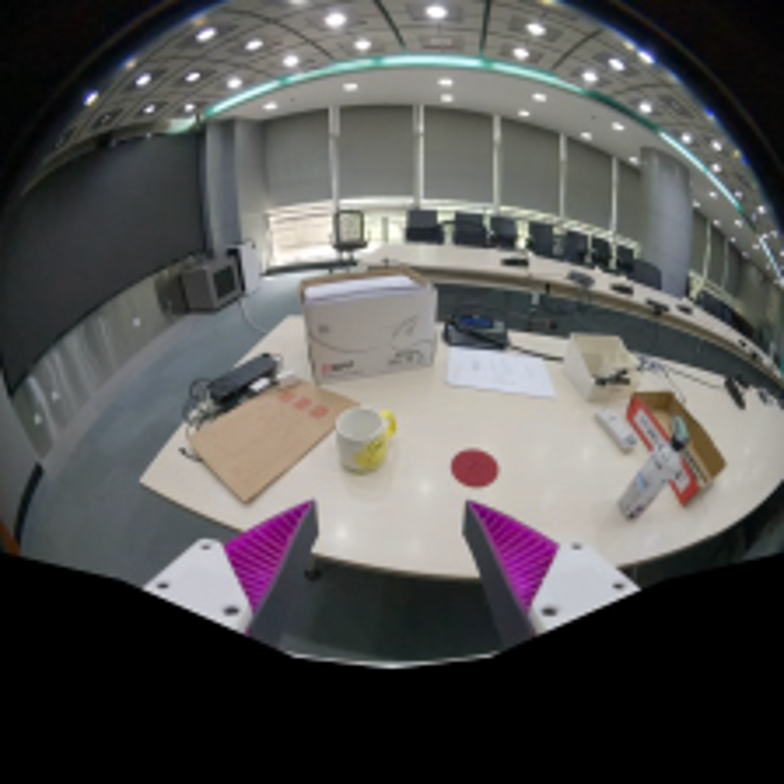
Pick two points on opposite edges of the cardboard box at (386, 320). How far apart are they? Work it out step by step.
Real size ≈ 29.4 cm
Endpoints: (310, 331), (431, 315)
Apparent size = √((431 − 310)² + (331 − 315)²) = 122 px
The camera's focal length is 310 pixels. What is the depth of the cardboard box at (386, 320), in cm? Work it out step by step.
Distance = focal length × real size / apparent size = 310 × 29.4 / 122 = 74.7 cm
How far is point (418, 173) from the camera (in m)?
4.19
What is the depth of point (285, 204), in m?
4.41
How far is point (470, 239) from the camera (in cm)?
422.8
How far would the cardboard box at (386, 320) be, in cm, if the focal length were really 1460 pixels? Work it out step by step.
Distance = focal length × real size / apparent size = 1460 × 29.4 / 122 = 351.8 cm
